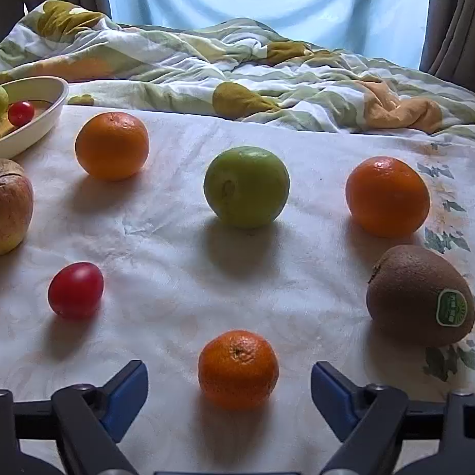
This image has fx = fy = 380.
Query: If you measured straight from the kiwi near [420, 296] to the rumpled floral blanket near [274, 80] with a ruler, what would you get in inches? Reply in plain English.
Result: approx 33.8 inches
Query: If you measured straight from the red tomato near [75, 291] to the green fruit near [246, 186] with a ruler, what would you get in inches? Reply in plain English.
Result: approx 4.4 inches
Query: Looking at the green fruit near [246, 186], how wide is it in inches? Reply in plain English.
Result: Roughly 2.1 inches.
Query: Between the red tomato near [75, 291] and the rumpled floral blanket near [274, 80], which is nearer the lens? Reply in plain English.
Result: The nearer one is the red tomato.
